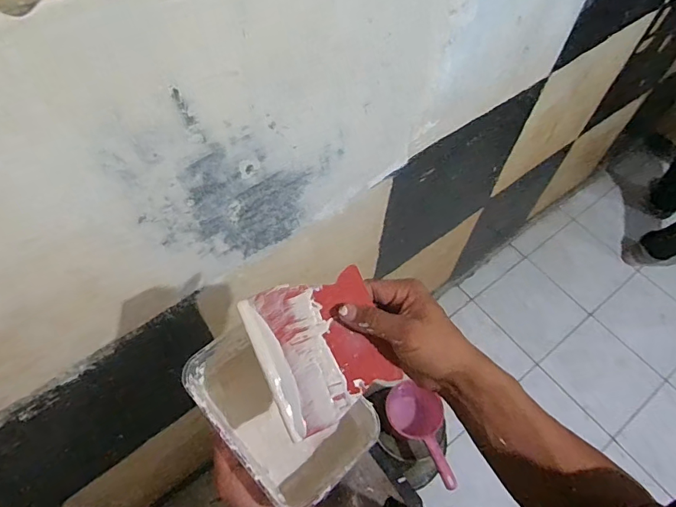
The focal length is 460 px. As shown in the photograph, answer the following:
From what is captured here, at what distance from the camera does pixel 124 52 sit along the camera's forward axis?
0.34m

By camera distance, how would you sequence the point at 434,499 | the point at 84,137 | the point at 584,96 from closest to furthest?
the point at 84,137 → the point at 584,96 → the point at 434,499

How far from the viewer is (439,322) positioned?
392 mm

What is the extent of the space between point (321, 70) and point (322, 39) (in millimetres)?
33

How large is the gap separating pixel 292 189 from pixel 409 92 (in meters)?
0.21

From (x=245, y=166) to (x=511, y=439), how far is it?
38.3cm

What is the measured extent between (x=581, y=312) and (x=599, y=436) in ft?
1.39

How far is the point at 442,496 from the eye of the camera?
4.066ft

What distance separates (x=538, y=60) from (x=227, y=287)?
662mm

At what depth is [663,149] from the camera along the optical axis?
1807 millimetres

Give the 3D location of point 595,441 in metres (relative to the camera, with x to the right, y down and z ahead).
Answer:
(0.794, 0.579, 1.406)

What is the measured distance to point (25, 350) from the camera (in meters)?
0.48

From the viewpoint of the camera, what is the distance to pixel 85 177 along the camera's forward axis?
391 mm

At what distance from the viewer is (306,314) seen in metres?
0.39

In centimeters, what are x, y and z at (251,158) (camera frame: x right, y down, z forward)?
(-9.7, -10.7, 51.3)

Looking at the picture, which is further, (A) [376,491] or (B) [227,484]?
(A) [376,491]

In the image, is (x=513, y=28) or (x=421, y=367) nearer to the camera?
(x=421, y=367)

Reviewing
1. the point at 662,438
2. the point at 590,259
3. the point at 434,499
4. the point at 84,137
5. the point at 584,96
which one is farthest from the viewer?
the point at 590,259

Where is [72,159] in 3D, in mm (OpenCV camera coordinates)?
(-217, -77, 373)

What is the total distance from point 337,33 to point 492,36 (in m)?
0.30

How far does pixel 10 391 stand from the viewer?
1.688 ft

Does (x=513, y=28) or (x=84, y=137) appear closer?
(x=84, y=137)

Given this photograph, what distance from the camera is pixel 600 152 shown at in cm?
168.0
